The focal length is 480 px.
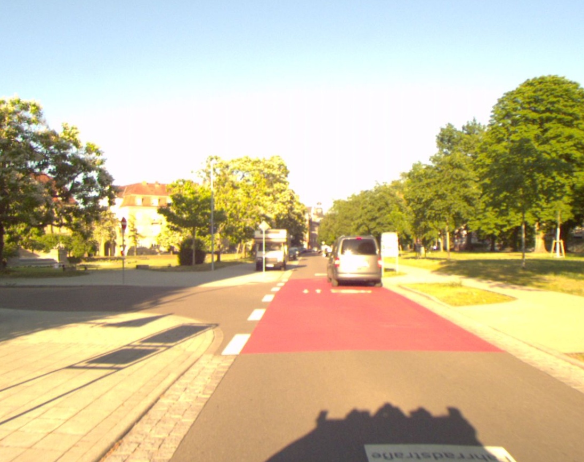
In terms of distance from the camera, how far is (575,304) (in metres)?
12.2

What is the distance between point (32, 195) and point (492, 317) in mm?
20032

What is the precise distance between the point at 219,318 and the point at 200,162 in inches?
1296

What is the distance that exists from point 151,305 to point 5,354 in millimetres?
6408

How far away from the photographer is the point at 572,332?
8.69 m

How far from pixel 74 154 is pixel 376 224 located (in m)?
40.7

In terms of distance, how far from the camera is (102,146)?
28449 mm

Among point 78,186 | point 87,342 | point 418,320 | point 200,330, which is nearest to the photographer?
point 87,342

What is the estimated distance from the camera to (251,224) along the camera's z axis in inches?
2021

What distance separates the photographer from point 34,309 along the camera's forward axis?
13.2 metres

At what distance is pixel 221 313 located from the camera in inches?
464

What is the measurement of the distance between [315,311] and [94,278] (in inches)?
628

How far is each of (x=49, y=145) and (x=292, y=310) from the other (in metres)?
21.1

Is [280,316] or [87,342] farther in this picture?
[280,316]

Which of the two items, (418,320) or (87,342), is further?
(418,320)

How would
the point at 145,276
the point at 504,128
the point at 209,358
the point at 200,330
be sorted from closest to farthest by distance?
the point at 209,358, the point at 200,330, the point at 145,276, the point at 504,128

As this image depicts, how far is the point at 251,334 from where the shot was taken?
8.92m

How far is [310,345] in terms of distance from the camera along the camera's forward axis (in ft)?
26.2

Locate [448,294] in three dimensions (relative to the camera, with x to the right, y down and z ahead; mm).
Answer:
(4712, 1975, 15100)

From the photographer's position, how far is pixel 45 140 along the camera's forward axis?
25342 millimetres

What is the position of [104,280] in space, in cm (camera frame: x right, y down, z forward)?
(-910, 242, 2267)

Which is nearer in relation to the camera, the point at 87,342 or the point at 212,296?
the point at 87,342

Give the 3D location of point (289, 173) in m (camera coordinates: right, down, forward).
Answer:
(-0.77, -8.31, 72.50)
